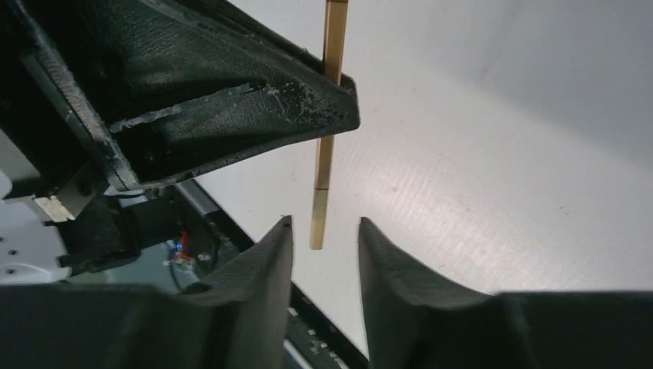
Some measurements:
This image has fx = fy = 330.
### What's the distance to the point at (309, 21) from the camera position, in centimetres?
26.1 cm.

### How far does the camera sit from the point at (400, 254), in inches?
3.9 in.

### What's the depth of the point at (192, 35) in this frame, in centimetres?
9.8 cm.

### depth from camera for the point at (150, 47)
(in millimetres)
99 mm.

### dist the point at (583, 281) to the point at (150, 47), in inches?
9.1 in.

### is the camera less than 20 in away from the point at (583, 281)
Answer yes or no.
Yes.

